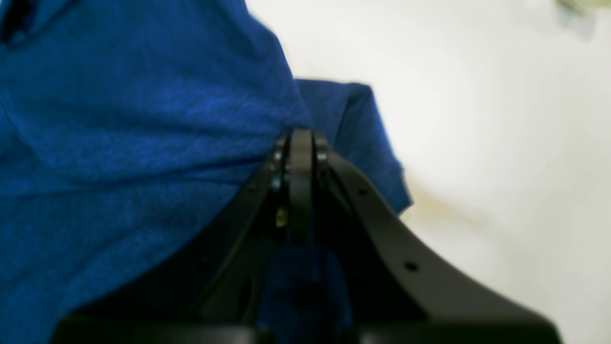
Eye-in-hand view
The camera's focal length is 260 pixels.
Prompt: Measure how far point (37, 243) and the shirt at pixel (119, 144) are from each other.
Response: 6.0 cm

Prompt: how far away is the shirt at pixel (119, 144) from the camera in this shot
Response: 11.4 cm

Prompt: Depth of point (432, 141) from the viewer?
Response: 15.1 cm

Prompt: How far is point (473, 229) to point (14, 219)?
Response: 23.7 cm

Prompt: Estimate the distance from the camera to point (44, 224).
Response: 11.6 cm

Prompt: For this image, determine the depth of point (14, 219).
Response: 11.4 cm

Prompt: What's the distance to point (443, 316) from the camera position?
Response: 4.4 cm

Prompt: Report the depth value at point (37, 243).
Response: 11.6 cm

